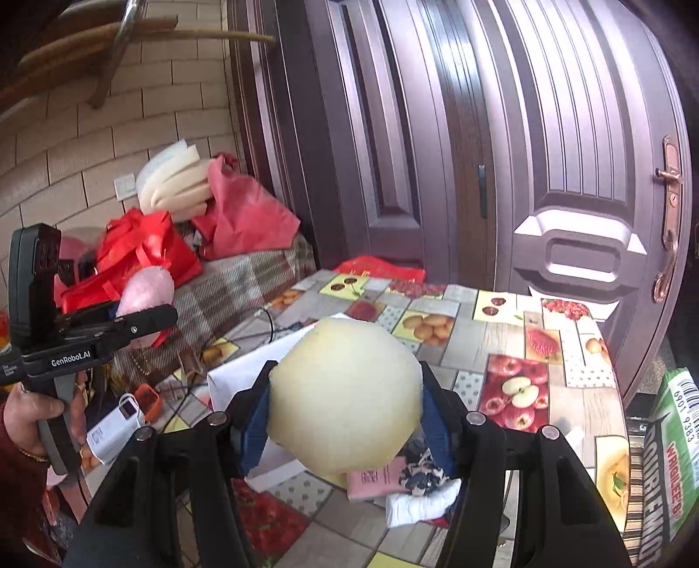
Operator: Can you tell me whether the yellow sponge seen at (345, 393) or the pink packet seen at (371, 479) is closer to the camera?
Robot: Closer: the yellow sponge
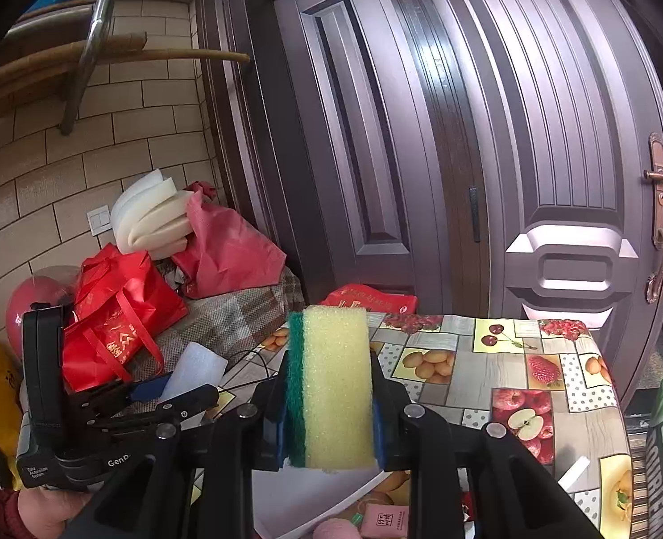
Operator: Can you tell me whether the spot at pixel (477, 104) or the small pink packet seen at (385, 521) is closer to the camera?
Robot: Closer: the small pink packet seen at (385, 521)
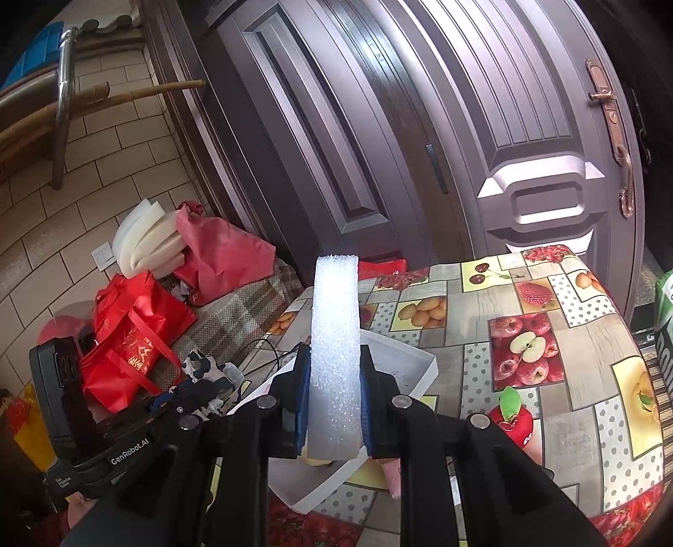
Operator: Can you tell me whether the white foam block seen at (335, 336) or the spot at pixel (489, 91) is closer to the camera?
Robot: Closer: the white foam block seen at (335, 336)
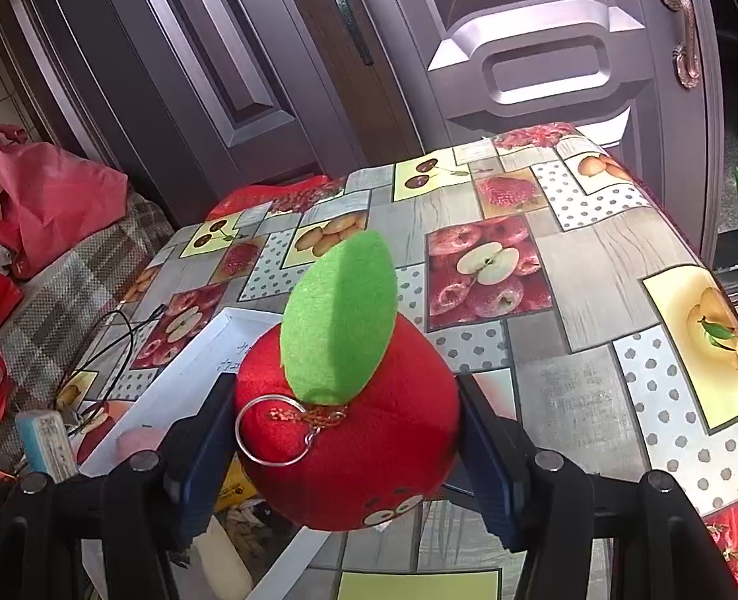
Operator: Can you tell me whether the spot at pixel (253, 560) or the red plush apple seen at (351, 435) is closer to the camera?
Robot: Closer: the red plush apple seen at (351, 435)
